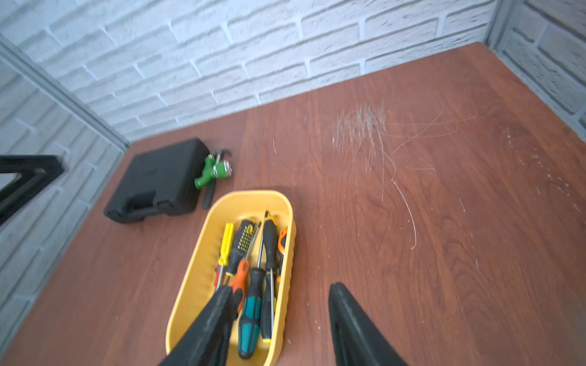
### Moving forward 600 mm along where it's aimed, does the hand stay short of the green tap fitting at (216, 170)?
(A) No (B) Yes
(A) No

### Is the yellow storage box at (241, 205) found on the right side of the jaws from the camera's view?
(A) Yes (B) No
(B) No

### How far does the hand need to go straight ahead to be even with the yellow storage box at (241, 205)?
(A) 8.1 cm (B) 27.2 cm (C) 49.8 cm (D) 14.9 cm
(B) 27.2 cm

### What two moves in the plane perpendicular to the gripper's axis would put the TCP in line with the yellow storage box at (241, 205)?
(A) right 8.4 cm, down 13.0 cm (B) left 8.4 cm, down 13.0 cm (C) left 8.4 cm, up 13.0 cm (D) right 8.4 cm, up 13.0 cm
(B) left 8.4 cm, down 13.0 cm

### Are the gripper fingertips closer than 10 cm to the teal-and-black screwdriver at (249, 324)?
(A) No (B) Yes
(A) No

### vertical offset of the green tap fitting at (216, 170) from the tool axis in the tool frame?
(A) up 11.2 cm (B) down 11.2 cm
(B) down 11.2 cm

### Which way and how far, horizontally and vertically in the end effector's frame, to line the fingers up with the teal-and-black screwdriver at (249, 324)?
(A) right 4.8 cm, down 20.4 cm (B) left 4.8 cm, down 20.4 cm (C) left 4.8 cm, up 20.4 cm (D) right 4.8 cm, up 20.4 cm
(B) left 4.8 cm, down 20.4 cm

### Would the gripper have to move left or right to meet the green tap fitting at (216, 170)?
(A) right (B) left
(B) left

